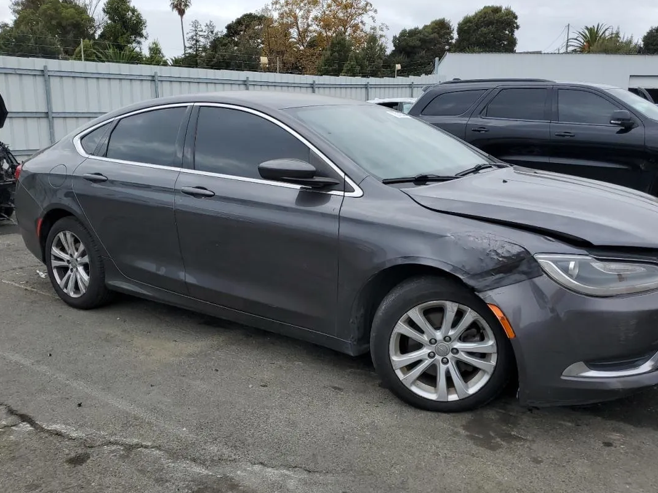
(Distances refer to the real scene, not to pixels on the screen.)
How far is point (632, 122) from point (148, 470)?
7033mm

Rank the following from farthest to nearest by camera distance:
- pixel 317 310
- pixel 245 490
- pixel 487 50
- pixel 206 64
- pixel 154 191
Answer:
pixel 487 50, pixel 206 64, pixel 154 191, pixel 317 310, pixel 245 490

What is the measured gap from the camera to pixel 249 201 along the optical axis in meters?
3.80

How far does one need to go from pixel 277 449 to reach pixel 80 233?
266 centimetres

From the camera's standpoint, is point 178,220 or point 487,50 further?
point 487,50

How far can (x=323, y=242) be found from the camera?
348cm

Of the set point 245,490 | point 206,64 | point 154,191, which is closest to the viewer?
point 245,490

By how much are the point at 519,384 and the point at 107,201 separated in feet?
10.1

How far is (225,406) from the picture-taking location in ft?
11.1

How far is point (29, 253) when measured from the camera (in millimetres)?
6948

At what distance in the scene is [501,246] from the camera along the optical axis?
2950 mm

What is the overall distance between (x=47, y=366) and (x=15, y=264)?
295 centimetres

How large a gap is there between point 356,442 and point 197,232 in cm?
173

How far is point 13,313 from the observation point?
494cm

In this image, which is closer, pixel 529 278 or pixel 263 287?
pixel 529 278

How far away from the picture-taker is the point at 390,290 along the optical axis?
11.0ft

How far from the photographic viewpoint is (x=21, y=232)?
17.8 feet

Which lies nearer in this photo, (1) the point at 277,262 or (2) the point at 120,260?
(1) the point at 277,262

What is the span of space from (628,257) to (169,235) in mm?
2749

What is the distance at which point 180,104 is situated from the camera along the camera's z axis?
436 cm

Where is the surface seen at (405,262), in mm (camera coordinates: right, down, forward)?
(379, 78, 3177)

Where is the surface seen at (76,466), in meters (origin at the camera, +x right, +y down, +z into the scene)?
(-1.11, 0.97, 2.84)

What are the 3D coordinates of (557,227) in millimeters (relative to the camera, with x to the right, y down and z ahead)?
(1051, -89, 2925)
